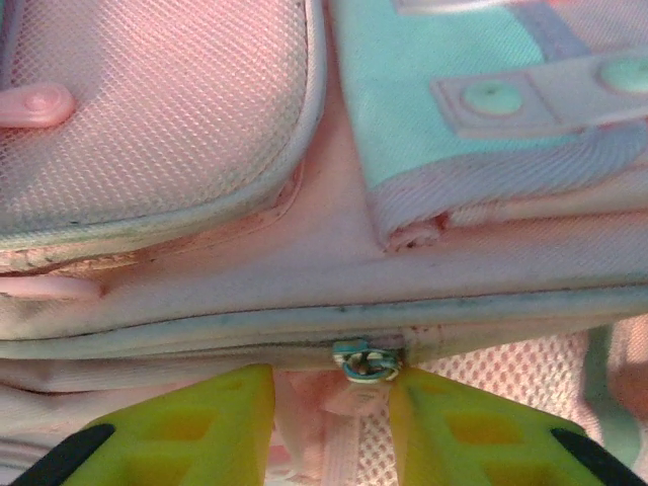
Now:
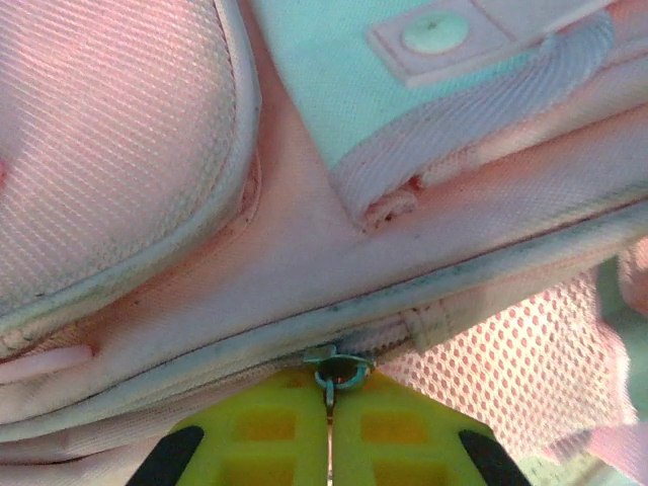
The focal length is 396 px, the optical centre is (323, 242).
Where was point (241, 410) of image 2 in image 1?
on the gripper
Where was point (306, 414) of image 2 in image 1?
on the gripper
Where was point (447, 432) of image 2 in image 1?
on the gripper
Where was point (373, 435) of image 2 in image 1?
on the gripper
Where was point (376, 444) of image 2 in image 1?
on the gripper
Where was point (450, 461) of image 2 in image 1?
on the gripper
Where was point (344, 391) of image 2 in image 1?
on the gripper
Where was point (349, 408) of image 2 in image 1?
on the gripper
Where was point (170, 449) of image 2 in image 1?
on the gripper
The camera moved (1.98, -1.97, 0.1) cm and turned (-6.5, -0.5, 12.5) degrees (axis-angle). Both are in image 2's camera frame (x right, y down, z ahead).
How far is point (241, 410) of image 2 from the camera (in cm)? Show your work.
Match in image 1: it moves with the camera, so can't triangulate
Estimated depth ≈ 6.9 cm
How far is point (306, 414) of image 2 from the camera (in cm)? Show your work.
Match in image 1: it moves with the camera, so can't triangulate
Estimated depth ≈ 6.7 cm
